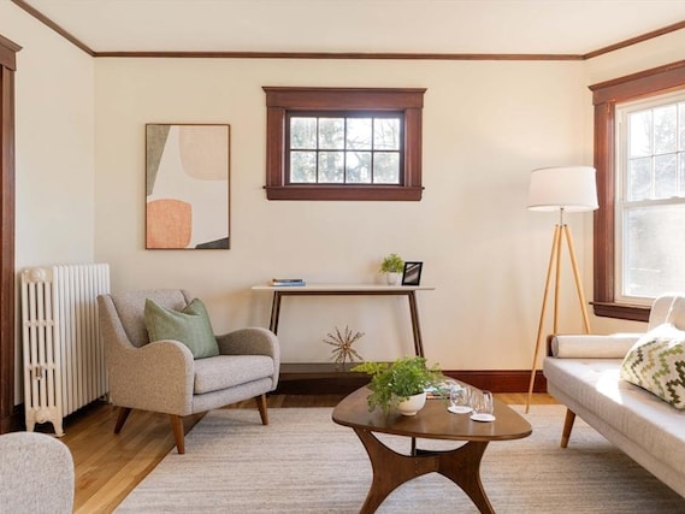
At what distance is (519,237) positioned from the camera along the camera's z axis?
3.66 metres

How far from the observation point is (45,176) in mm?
3138

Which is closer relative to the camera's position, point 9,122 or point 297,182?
point 9,122

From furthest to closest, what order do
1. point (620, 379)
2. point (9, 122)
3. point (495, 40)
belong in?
1. point (495, 40)
2. point (9, 122)
3. point (620, 379)

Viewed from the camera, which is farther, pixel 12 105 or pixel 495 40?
pixel 495 40

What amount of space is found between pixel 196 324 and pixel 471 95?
2.60 metres

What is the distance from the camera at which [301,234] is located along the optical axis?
369 centimetres

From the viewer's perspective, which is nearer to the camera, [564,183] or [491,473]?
[491,473]

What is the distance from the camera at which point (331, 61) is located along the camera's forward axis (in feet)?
12.1

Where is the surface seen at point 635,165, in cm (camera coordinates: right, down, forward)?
(212, -66, 341)

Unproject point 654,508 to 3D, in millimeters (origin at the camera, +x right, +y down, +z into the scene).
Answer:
(1305, 1053, 1969)

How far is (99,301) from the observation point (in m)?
2.85

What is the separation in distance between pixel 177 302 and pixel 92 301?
0.55 m

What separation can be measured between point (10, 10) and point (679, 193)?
171 inches

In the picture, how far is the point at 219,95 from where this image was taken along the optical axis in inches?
145

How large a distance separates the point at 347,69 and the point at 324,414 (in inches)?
100.0

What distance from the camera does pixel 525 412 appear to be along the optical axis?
10.5 ft

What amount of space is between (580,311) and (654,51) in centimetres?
191

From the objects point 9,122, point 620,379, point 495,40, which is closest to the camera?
point 620,379

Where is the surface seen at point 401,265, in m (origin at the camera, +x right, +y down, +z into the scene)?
(0.44, 0.06, 3.53)

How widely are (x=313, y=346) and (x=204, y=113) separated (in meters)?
1.96

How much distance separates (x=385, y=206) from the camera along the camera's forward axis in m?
3.67

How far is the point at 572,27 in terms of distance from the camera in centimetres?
319
